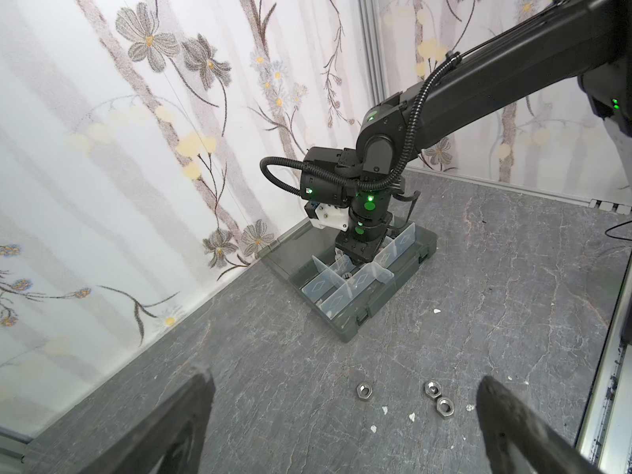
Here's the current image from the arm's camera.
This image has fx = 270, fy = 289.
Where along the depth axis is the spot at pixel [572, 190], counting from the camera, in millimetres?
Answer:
It's 632mm away.
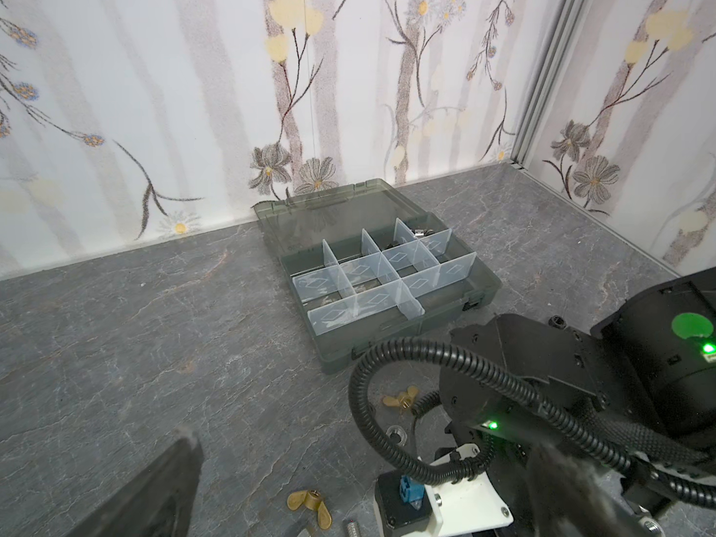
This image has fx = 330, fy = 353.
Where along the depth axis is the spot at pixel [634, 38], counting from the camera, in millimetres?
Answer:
It's 643mm away.
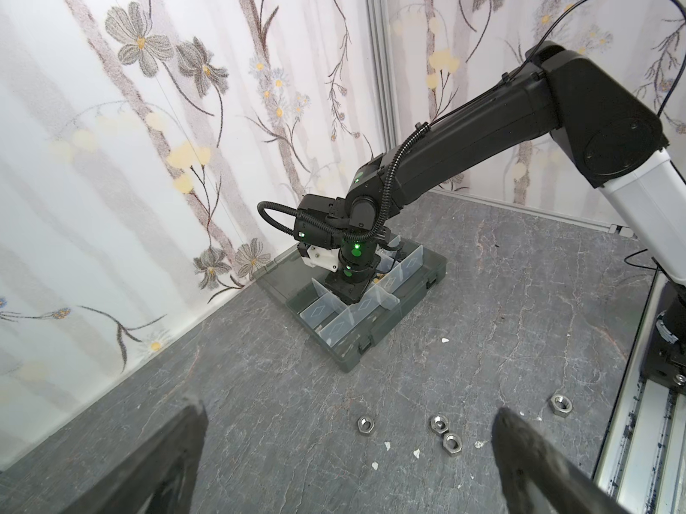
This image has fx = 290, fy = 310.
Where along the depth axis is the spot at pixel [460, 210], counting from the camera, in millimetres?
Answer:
It's 788mm away.
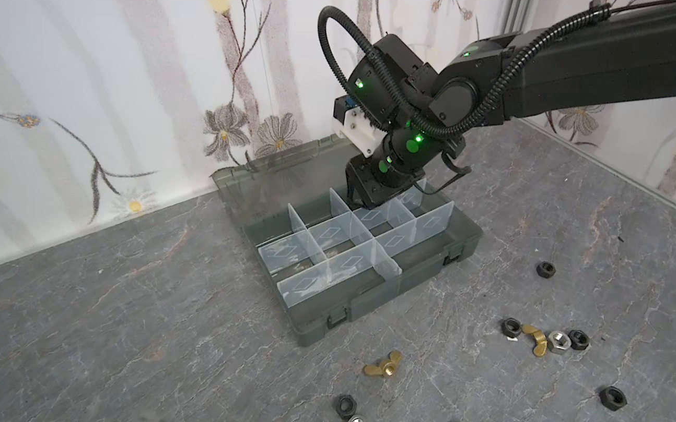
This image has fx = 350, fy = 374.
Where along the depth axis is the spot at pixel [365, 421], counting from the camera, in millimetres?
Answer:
It's 362mm away.
